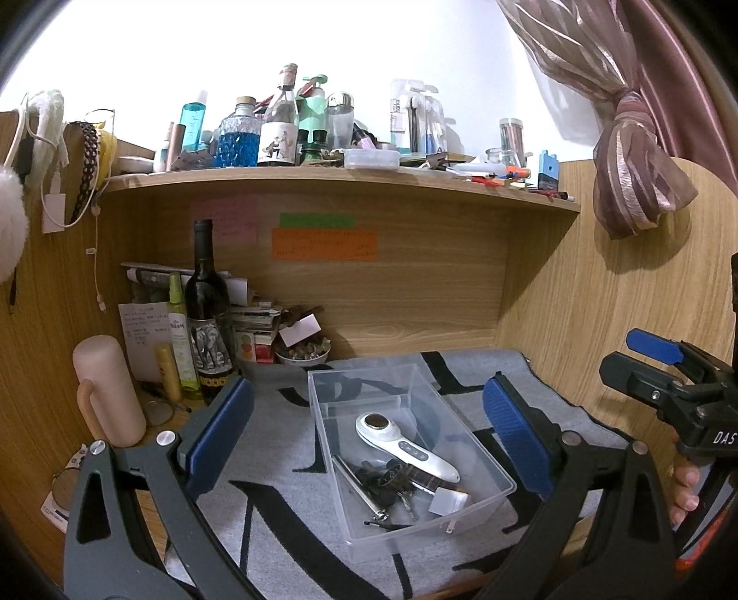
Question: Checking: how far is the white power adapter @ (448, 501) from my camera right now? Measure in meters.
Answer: 0.218 meters

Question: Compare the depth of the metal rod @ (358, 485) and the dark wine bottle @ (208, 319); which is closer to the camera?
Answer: the metal rod

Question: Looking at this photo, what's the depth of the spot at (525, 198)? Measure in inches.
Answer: 14.1 inches

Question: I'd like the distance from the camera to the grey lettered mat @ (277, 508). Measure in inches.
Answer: 9.0 inches

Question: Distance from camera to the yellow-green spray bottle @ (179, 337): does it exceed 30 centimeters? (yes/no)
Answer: yes

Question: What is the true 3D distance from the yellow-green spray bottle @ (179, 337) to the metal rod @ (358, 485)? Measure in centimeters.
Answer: 33.5 centimeters

